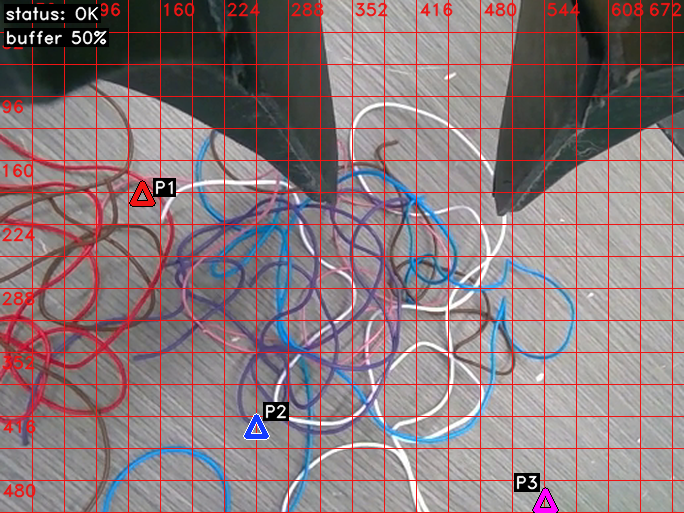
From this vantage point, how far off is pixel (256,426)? 11.4 inches
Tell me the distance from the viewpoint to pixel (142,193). 11.5 inches
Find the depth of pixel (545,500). 12.4 inches
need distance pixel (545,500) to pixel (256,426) 6.7 inches
